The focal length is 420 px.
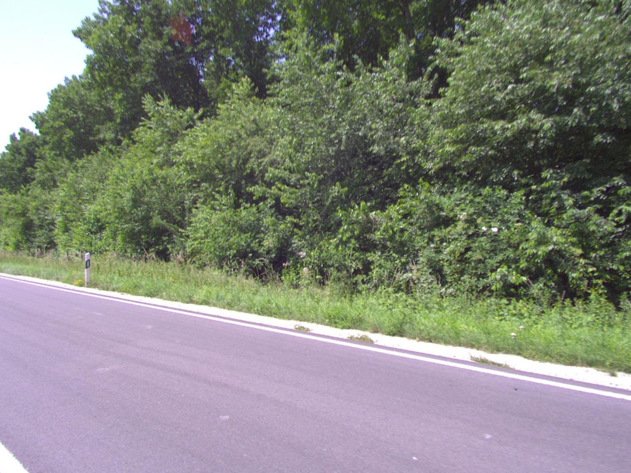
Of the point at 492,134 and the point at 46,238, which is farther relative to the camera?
the point at 46,238

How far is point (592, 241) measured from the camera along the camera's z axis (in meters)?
9.04

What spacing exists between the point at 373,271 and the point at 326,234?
3291mm

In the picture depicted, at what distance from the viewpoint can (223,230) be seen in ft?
49.6

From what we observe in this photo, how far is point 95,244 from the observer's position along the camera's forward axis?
22560 mm

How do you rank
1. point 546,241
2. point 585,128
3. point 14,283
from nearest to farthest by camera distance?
point 546,241
point 585,128
point 14,283

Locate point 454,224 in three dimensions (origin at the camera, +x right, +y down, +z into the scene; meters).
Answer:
(3.49, -0.30, 10.81)

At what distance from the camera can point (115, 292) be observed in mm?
12424

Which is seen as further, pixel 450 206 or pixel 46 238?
pixel 46 238

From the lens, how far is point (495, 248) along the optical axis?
9.64m

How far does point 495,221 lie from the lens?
9932 mm

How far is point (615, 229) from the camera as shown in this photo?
9011mm

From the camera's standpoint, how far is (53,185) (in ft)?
113

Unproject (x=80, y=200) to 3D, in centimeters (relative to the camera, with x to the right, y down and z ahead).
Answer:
(-1406, -206, 2486)

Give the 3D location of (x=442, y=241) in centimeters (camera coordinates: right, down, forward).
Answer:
(321, 14, 1091)

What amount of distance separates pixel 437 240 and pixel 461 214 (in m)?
0.85

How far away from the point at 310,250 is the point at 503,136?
638cm

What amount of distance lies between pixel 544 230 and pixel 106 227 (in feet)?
75.1

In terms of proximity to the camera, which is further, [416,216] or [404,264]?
[416,216]

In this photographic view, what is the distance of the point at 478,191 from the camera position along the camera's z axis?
421 inches

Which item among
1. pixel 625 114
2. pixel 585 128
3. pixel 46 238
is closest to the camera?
pixel 625 114

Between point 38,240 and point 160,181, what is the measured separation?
19324 millimetres

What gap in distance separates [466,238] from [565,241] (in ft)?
6.98
